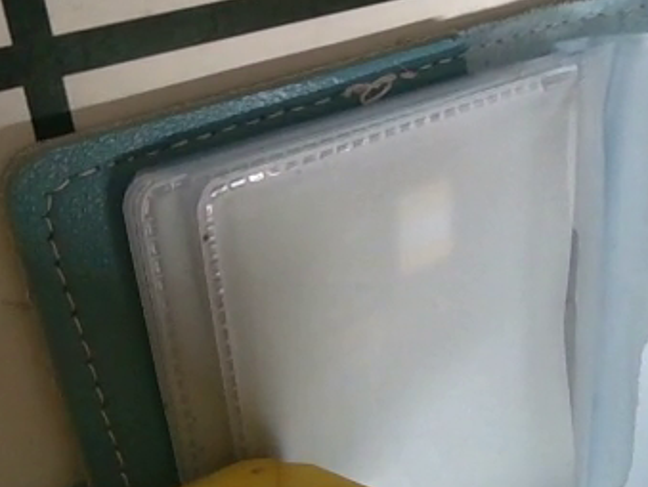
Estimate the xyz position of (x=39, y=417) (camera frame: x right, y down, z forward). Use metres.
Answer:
(-0.032, 0.019, 0.082)

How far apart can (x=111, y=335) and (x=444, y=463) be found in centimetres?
5.3

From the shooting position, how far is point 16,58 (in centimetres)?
6.9

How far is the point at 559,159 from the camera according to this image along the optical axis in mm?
101

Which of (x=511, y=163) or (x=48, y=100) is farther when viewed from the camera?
(x=511, y=163)

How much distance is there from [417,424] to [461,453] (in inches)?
0.44

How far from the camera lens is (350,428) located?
0.097 m

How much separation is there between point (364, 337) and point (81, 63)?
0.149 ft

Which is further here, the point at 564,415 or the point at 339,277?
the point at 564,415

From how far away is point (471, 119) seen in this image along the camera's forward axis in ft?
0.297

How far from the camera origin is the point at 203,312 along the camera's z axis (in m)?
0.080

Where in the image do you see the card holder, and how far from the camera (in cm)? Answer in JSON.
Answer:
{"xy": [88, 317], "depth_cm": 7.7}

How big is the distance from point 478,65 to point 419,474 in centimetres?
5.6

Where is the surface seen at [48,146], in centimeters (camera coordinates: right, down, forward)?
(-2.7, -0.9, 7.1)

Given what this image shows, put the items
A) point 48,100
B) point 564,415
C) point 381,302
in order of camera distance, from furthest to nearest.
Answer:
point 564,415 → point 381,302 → point 48,100

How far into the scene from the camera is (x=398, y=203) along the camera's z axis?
0.089 m

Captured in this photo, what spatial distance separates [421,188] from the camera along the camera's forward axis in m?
0.090

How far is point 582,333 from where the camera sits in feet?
0.382
